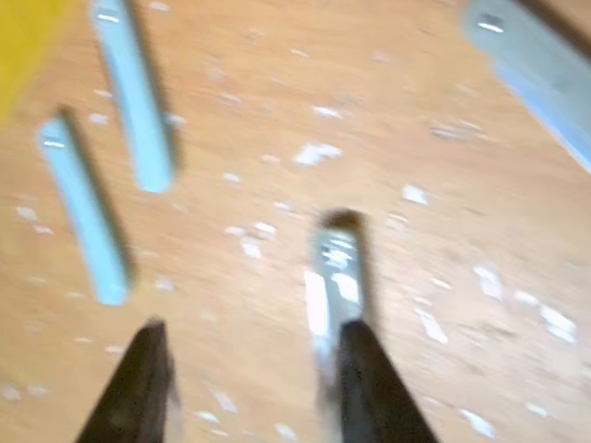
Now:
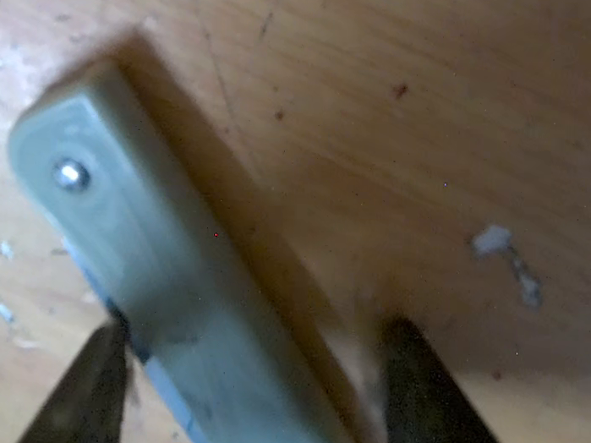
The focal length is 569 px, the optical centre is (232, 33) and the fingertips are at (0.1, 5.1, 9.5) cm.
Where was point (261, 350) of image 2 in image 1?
out of view
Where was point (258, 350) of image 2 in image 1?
out of view
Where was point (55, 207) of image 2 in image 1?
[486, 42]
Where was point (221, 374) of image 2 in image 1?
[590, 104]
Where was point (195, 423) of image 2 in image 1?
[581, 137]
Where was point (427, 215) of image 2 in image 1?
out of view
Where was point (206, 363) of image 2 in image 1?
[581, 98]
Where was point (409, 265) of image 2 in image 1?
out of view
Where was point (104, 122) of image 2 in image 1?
out of view
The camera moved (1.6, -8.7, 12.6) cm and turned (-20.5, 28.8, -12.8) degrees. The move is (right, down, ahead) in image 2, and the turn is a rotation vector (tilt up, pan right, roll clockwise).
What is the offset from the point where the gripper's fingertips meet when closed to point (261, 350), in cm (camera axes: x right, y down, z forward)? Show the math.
Same point in image 1: out of view, so can't triangulate
Depth by eye ≈ 8.9 cm
Right of the camera ≈ 0.4 cm
Down from the camera ≈ 4.6 cm
From the fingertips = (right, down, depth) - fingertips = (0.4, 4.6, 8.9) - (0.1, 5.1, 9.5) = (0.3, -0.5, -0.6) cm
Between the fingers? yes
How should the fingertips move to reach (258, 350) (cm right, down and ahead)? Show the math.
Same point in image 1: out of view, so can't triangulate
Depth by eye ≈ 8.8 cm
Right of the camera ≈ 0.4 cm
Down from the camera ≈ 4.6 cm
From the fingertips = (right, down, depth) - fingertips = (0.4, 4.6, 8.8) - (0.1, 5.1, 9.5) = (0.3, -0.5, -0.7) cm
Between the fingers? yes
